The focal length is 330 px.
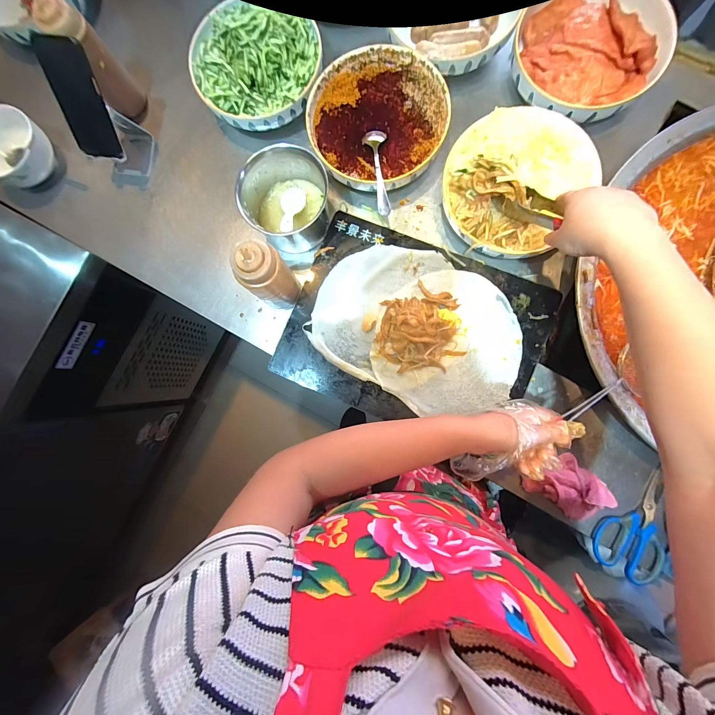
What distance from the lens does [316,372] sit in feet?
1.788

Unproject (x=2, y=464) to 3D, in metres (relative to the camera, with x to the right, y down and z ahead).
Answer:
(-0.712, 0.214, 0.656)

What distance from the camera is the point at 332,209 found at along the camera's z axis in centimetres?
57.7

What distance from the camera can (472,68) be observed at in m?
0.534

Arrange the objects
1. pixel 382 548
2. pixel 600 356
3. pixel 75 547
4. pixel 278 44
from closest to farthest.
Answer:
pixel 382 548, pixel 600 356, pixel 278 44, pixel 75 547

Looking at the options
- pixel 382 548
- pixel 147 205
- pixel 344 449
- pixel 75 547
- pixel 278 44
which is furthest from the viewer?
pixel 75 547

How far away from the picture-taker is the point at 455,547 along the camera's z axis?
24.5 cm

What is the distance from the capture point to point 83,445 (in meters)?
0.850

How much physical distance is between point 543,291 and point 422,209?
0.808 ft

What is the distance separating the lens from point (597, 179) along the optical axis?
1.589ft

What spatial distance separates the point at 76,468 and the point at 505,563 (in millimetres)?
1062

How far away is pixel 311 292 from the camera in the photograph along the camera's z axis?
54.9 cm

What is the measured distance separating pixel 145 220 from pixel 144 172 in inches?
3.69

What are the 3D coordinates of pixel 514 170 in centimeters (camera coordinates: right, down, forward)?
(21.9, -26.0, 45.6)

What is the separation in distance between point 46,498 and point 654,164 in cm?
142.3

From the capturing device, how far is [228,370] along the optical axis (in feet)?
4.483

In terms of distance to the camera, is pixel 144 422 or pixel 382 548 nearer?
pixel 382 548

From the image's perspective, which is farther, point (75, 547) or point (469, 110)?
point (75, 547)

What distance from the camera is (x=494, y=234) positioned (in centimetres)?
49.4

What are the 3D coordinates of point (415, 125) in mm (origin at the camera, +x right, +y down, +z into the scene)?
(96, -380, 537)

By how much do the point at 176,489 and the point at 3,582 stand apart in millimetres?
523

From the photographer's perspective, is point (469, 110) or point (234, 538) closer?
point (234, 538)

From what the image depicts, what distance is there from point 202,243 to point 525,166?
0.544 m
